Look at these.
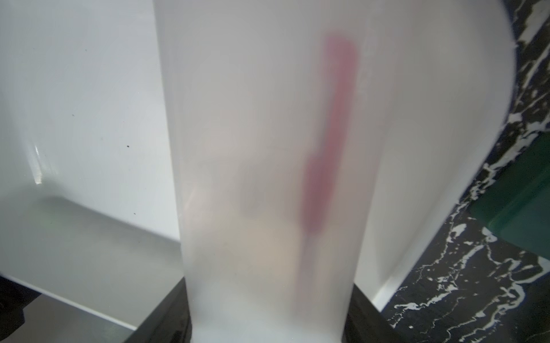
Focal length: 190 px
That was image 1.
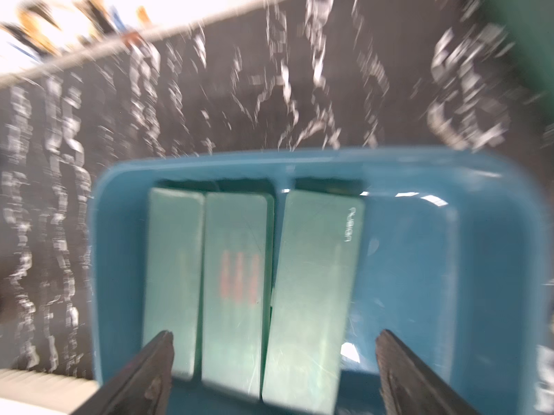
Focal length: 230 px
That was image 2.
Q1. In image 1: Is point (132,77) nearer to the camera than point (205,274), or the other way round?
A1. point (205,274)

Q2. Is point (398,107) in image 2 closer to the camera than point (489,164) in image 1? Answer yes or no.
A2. no

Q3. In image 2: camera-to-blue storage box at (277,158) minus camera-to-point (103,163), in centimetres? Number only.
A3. -14.5

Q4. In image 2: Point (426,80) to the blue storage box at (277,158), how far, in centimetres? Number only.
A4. 15.7

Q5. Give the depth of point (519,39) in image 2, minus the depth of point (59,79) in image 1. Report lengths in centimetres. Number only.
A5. 2.5

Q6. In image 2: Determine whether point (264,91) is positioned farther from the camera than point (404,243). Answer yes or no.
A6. yes

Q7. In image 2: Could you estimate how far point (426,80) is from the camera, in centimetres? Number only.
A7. 21.2

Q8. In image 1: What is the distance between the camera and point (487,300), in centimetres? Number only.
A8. 17.3

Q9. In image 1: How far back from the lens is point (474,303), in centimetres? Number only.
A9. 17.6

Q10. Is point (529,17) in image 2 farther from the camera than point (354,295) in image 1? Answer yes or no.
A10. yes

